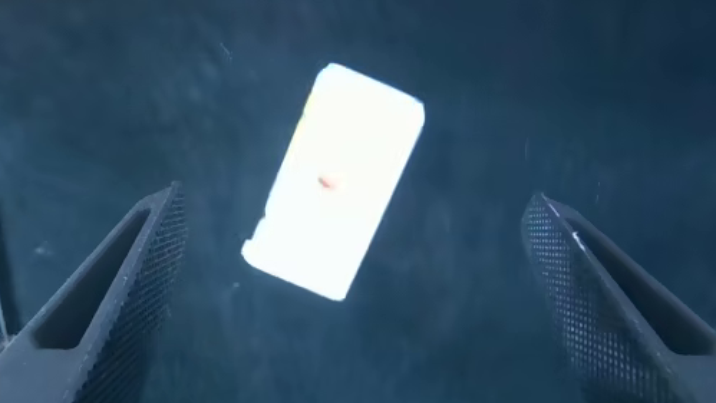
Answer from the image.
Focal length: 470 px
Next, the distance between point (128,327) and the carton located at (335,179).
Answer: 9.6 cm
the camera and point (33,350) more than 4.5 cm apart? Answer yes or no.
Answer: yes
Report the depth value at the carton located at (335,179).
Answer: 16.8 cm
